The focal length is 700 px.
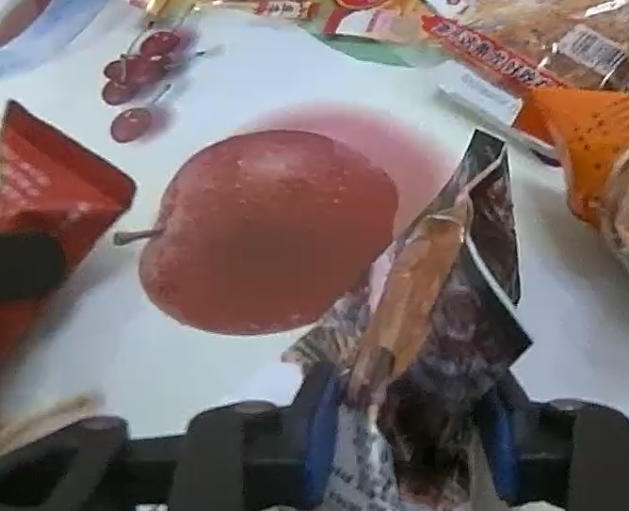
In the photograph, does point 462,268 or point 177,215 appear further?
point 177,215

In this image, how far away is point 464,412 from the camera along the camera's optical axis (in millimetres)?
110

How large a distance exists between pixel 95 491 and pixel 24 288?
12.0 cm

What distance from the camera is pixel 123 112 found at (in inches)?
10.68

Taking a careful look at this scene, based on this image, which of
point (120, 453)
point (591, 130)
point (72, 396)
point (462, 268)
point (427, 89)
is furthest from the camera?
point (427, 89)

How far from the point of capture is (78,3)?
12.92 inches

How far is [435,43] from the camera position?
0.845 feet

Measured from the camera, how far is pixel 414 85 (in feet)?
0.83

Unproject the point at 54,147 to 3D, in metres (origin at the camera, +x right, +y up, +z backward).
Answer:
(-0.080, 0.032, -0.200)

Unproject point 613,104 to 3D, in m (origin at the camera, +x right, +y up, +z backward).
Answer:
(0.080, 0.040, -0.171)

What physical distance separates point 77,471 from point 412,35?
231 mm

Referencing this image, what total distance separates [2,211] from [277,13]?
159mm

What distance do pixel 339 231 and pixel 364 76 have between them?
74mm

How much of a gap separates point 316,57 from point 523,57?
0.274 feet

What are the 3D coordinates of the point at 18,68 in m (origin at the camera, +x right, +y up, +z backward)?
(-0.143, 0.086, -0.303)

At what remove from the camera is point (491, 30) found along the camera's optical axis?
242 millimetres

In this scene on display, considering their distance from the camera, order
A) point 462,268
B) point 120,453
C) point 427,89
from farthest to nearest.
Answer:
point 427,89, point 462,268, point 120,453

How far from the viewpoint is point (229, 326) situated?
20.4cm

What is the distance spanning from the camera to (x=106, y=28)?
0.31 metres

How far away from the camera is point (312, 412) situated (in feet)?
0.34

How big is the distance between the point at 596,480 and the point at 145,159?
213 millimetres

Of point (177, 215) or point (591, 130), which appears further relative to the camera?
point (177, 215)

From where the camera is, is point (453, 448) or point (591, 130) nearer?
point (453, 448)
